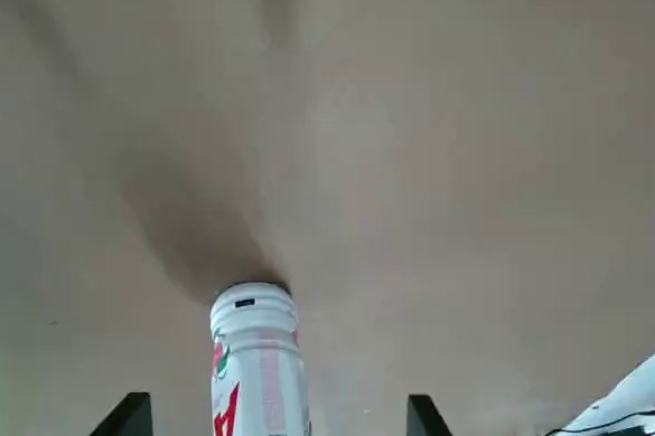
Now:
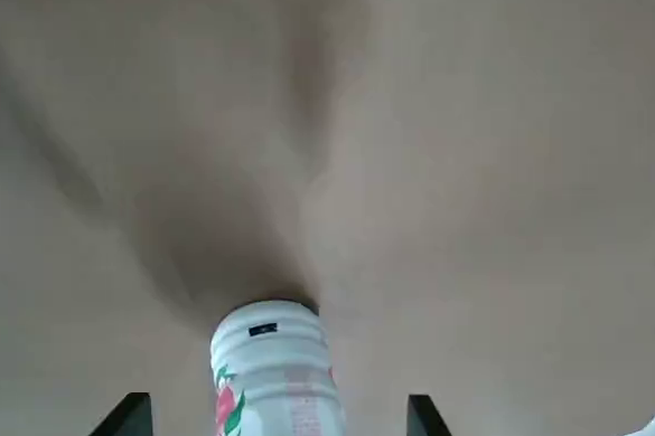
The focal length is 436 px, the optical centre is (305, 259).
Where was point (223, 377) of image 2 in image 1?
[217, 336]
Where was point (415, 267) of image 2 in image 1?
[359, 257]
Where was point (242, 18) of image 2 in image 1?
[209, 109]
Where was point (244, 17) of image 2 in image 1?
[210, 108]
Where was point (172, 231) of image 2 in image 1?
[177, 236]
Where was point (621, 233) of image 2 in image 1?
[524, 228]
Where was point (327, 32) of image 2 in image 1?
[264, 113]
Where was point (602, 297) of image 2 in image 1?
[527, 278]
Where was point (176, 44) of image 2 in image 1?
[169, 126]
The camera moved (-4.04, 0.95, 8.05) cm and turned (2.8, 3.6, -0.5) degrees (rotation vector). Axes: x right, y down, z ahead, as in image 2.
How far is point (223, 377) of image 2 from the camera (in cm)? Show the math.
Match in image 1: (217, 336)
Lens distortion: small
With the camera's turn undone = (217, 336) rotated by (-2.8, -3.6, 0.5) degrees = (186, 359)
Shift in x = 186 - 223 = -37 px
Pixels from centre = 186 - 305 = -119 px
Depth = (focal length × move right - pixels from centre × move ahead) / shift = (436 × (-4.04) - (-119) × 8.05) / (-37) = (-1761.44 - (-957.95)) / (-37) = -803.49 / (-37) = 21.7 cm
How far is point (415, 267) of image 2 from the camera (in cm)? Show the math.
Match in image 1: (359, 257)
Lens distortion: small
With the camera's turn undone = (359, 257) rotated by (-2.8, -3.6, 0.5) degrees = (331, 279)
Shift in x = 331 - 415 = -84 px
Pixels from centre = 331 - 305 = 26 px
Depth = (focal length × move right - pixels from centre × move ahead) / shift = (436 × (-4.04) - 26 × 8.05) / (-84) = (-1761.44 - 209.3) / (-84) = -1970.74 / (-84) = 23.5 cm
